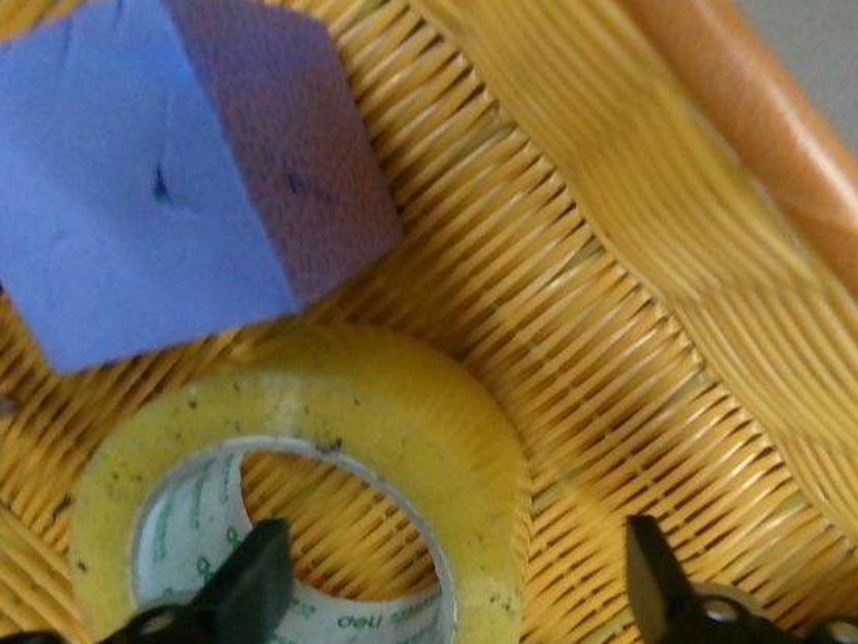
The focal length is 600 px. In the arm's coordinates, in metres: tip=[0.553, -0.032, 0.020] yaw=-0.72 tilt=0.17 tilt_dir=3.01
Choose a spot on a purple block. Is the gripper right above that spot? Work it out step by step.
Purple block: at (171, 183)
Going straight down, the gripper lands at: (459, 528)
Gap right in the image ≈ -0.039 m
Gap up in the image ≈ 0.093 m
Image right, in the arm's axes = (cos(yaw), sin(yaw)) = (cos(-0.72), sin(-0.72)) = (0.752, -0.659)
Image up, in the arm's axes = (-sin(yaw), cos(yaw)) = (0.659, 0.752)
Move = gap right · image right + gap up · image up = -0.039 · (0.752, -0.659) + 0.093 · (0.659, 0.752) = (0.032, 0.096) m
Goal = tip + move = (0.553, -0.032) + (0.032, 0.096) = (0.585, 0.064) m
Distance to move = √(0.032² + 0.096²) = 0.101 m
Lined up (within 0.02 m)? 0.101 ≥ 0.02, so no
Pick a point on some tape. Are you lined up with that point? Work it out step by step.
Tape: at (316, 448)
Going straight down, the gripper lands at: (459, 528)
Gap right in the image ≈ -0.025 m
Gap up in the image ≈ 0.036 m
Image right, in the arm's axes = (cos(yaw), sin(yaw)) = (cos(-0.72), sin(-0.72)) = (0.752, -0.659)
Image up, in the arm's axes = (-sin(yaw), cos(yaw)) = (0.659, 0.752)
Move = gap right · image right + gap up · image up = -0.025 · (0.752, -0.659) + 0.036 · (0.659, 0.752) = (0.005, 0.044) m
Goal = tip + move = (0.553, -0.032) + (0.005, 0.044) = (0.558, 0.012) m
Distance to move = √(0.005² + 0.044²) = 0.044 m
Lined up (within 0.02 m)? 0.044 ≥ 0.02, so no
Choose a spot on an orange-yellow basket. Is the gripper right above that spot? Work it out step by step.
Orange-yellow basket: at (782, 138)
Going straight down, the gripper lands at: (459, 528)
Gap right in the image ≈ 0.060 m
Gap up in the image ≈ 0.099 m
Image right, in the arm's axes = (cos(yaw), sin(yaw)) = (cos(-0.72), sin(-0.72)) = (0.752, -0.659)
Image up, in the arm's axes = (-sin(yaw), cos(yaw)) = (0.659, 0.752)
Move = gap right · image right + gap up · image up = 0.060 · (0.752, -0.659) + 0.099 · (0.659, 0.752) = (0.110, 0.035) m
Goal = tip + move = (0.553, -0.032) + (0.110, 0.035) = (0.663, 0.003) m
Distance to move = √(0.110² + 0.035²) = 0.115 m
Lined up (within 0.02 m)? 0.115 ≥ 0.02, so no
